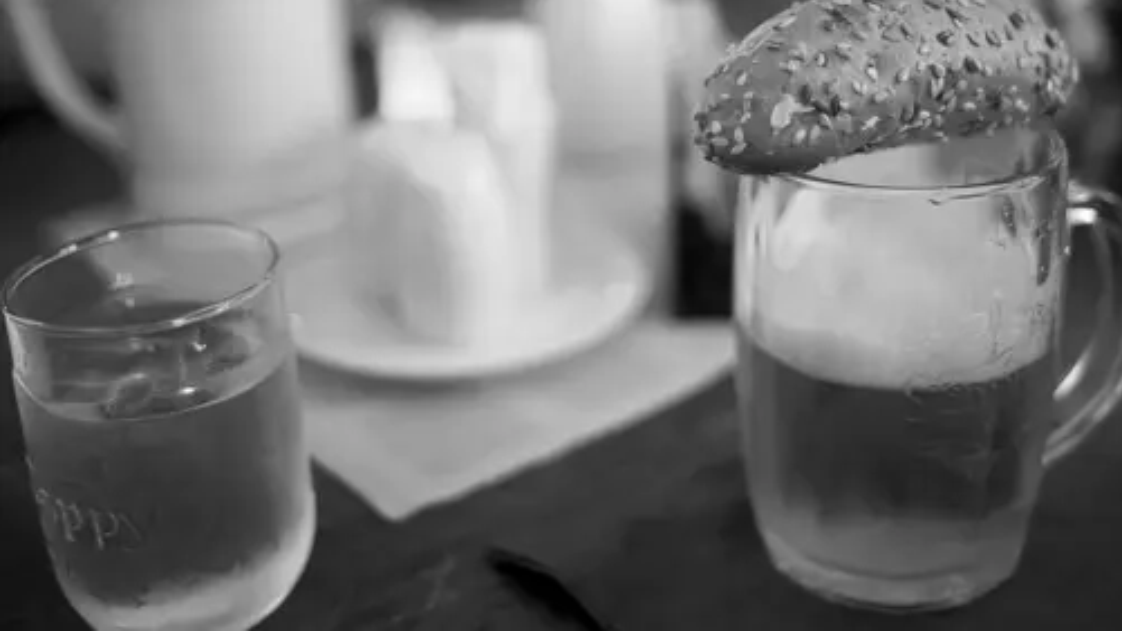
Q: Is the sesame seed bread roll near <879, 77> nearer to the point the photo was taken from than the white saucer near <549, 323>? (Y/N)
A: Y.
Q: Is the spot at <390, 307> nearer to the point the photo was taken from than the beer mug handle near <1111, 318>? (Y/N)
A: N.
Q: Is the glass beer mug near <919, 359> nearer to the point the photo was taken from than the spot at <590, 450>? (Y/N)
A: Y.
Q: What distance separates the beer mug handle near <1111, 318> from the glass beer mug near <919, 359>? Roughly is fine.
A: 9 centimeters.
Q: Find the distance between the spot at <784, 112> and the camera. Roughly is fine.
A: 52 centimeters.
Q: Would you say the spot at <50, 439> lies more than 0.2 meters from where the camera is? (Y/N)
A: Y.
